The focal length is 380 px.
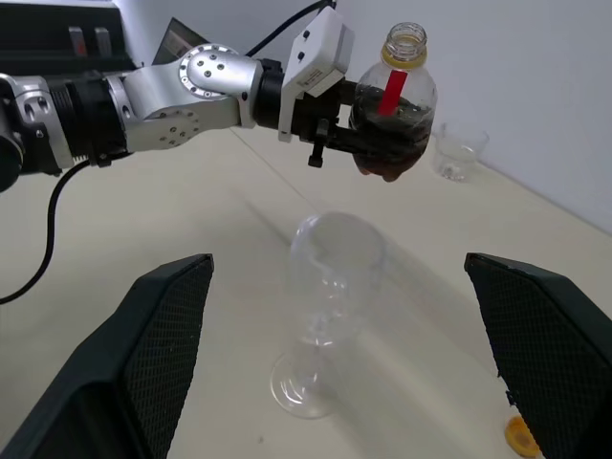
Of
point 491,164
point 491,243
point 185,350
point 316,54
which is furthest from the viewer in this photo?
point 491,164

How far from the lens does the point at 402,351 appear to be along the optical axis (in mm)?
388

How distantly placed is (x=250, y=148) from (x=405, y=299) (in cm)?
36.5

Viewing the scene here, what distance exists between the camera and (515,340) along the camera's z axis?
0.080 meters

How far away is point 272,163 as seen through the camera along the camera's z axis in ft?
2.024

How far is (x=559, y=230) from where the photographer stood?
583mm

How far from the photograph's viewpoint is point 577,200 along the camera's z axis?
616 millimetres

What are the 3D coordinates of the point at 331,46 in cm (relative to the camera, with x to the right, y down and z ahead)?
(2.1, -12.1, 24.9)

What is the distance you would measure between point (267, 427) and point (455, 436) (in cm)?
16.5

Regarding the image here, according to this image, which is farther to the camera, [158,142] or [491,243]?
[491,243]

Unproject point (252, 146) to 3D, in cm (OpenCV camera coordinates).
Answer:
(-8.0, -14.2, 65.1)

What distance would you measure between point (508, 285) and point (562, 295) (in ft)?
0.042

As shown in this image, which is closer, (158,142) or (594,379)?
(594,379)

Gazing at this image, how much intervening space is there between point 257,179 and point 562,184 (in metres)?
0.505

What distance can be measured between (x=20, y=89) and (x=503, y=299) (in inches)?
12.66

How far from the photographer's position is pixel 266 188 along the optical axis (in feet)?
1.855

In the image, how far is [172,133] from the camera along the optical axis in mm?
316

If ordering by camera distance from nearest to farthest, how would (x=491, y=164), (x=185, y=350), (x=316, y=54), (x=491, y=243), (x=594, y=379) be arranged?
(x=594, y=379), (x=185, y=350), (x=316, y=54), (x=491, y=243), (x=491, y=164)

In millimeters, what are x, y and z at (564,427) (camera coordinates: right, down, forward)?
(48, 36, 67)

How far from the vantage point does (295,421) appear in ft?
1.054

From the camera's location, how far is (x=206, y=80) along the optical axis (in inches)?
11.75

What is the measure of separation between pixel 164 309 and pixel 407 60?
0.254 metres

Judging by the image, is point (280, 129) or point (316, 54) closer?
point (316, 54)
